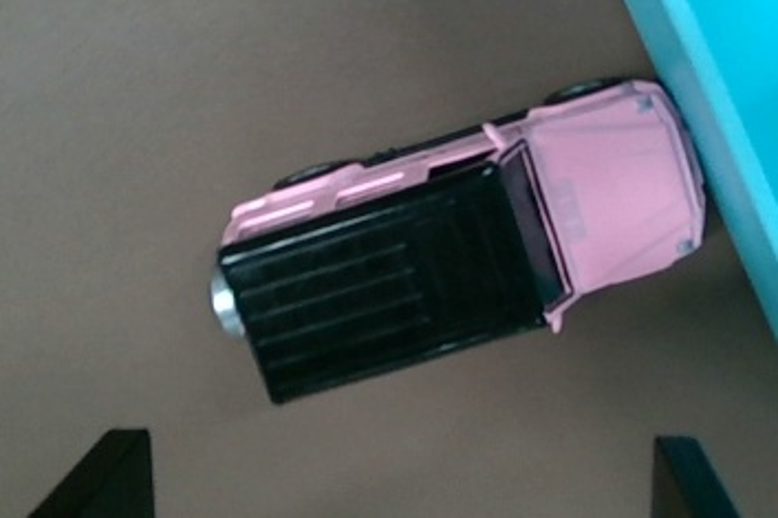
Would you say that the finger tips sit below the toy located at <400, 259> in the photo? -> yes
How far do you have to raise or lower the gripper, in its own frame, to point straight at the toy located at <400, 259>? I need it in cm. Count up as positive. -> 3.2
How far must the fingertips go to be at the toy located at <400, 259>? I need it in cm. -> 4.0
